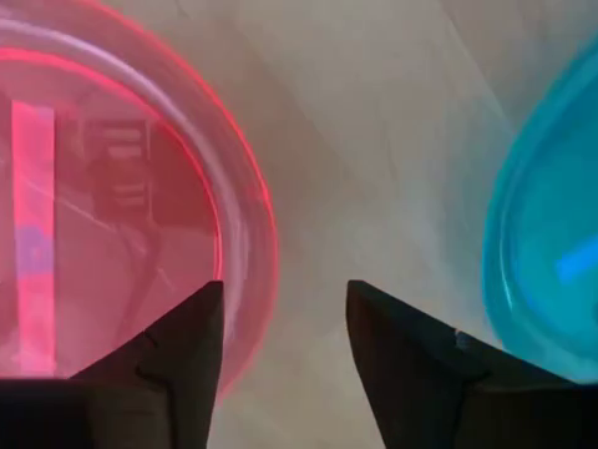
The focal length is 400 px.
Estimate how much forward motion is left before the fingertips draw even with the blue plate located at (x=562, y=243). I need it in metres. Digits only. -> 0.018
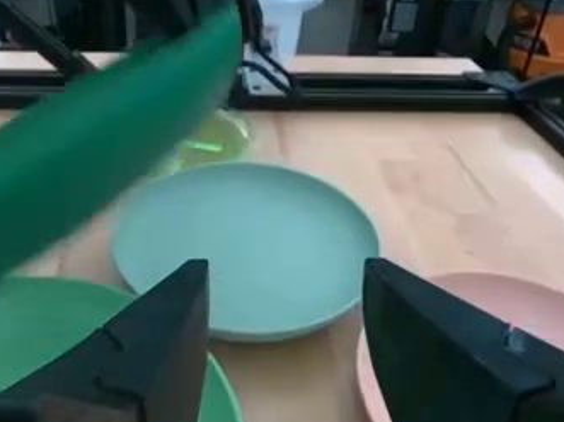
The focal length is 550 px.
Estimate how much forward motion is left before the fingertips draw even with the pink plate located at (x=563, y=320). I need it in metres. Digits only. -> 0.218
